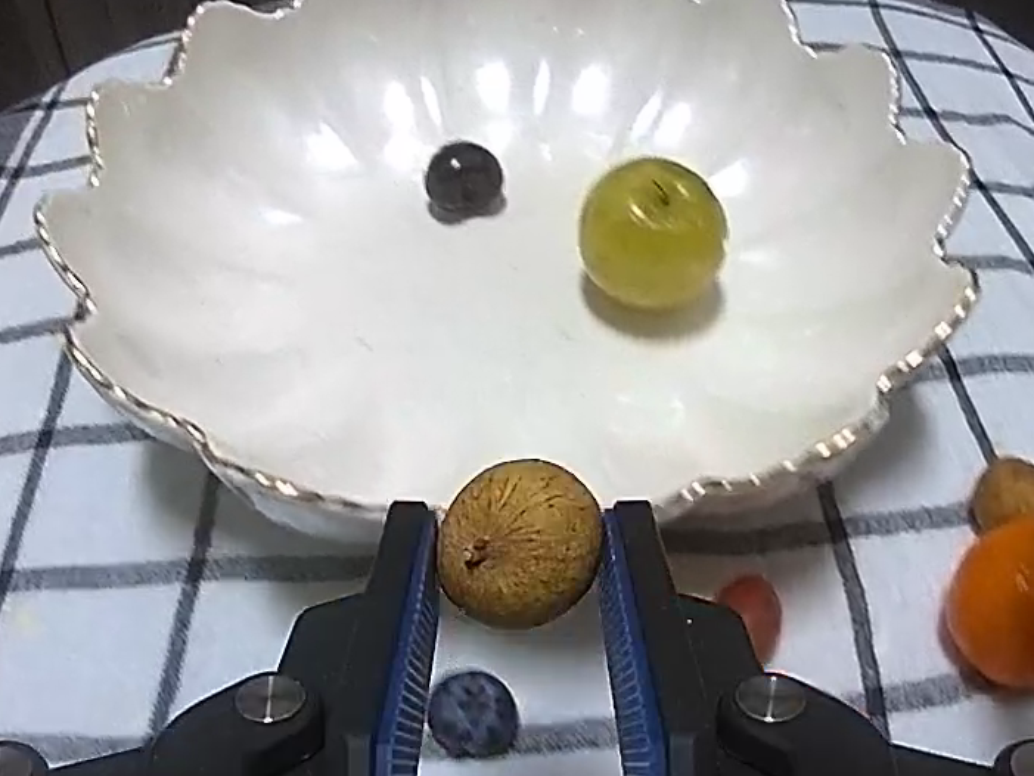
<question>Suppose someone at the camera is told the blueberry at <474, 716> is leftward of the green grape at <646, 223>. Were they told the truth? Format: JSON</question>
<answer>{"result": "yes"}</answer>
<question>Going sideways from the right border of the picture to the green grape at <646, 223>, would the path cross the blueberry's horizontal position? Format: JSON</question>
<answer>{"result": "no"}</answer>
